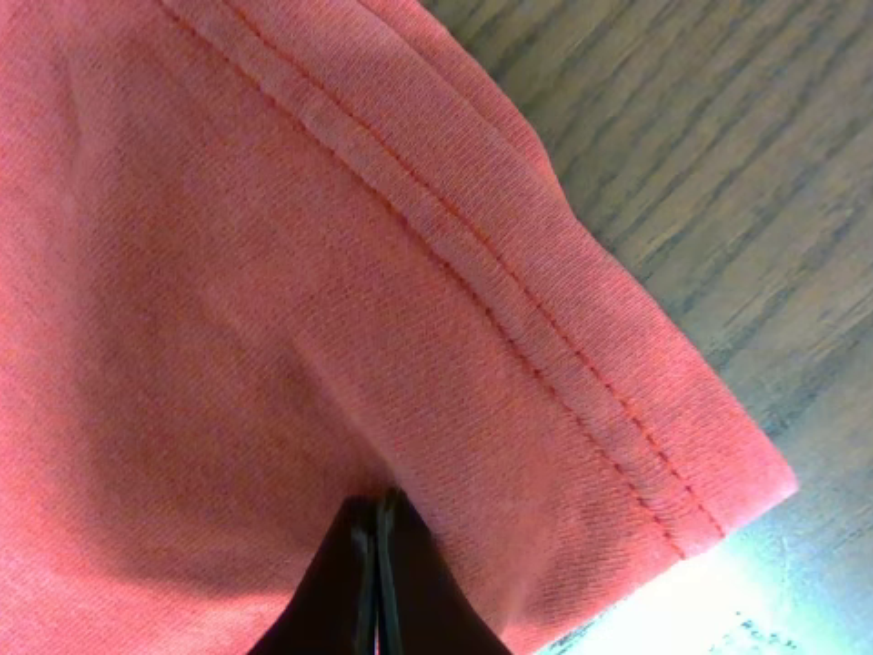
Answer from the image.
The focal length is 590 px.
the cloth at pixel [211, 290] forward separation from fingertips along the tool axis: 15 millimetres.
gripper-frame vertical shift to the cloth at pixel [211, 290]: Up 37 millimetres.
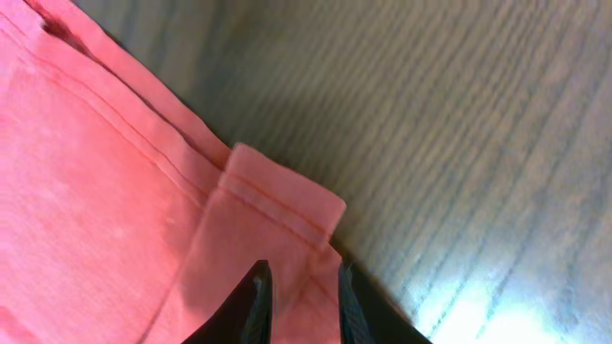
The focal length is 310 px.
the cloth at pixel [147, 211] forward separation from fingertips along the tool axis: 49 millimetres.
